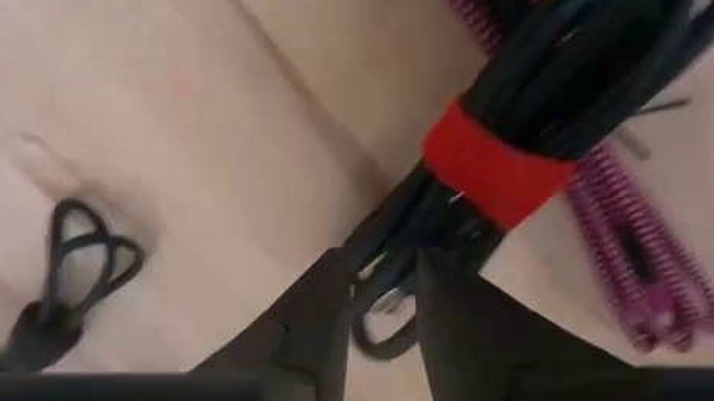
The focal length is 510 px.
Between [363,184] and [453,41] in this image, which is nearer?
[453,41]

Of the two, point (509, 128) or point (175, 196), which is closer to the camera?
point (509, 128)

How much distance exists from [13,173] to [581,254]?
178 millimetres

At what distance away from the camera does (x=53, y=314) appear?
6.91 inches

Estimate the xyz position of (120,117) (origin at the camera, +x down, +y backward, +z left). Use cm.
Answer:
(-2.4, -14.3, 6.9)

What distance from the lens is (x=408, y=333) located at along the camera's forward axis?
155 mm

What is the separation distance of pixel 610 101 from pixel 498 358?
0.181 feet

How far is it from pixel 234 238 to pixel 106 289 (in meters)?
0.047

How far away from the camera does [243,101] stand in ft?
0.455

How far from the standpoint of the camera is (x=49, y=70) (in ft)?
0.451

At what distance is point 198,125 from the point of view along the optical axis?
14.3cm

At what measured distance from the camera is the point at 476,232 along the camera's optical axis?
4.70 inches

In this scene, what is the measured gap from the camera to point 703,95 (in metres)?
0.131

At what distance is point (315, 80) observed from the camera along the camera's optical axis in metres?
0.135

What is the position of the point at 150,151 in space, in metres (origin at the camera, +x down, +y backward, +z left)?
(-0.015, -0.148, 0.062)

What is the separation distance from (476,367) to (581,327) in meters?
0.111

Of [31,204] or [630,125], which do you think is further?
[31,204]
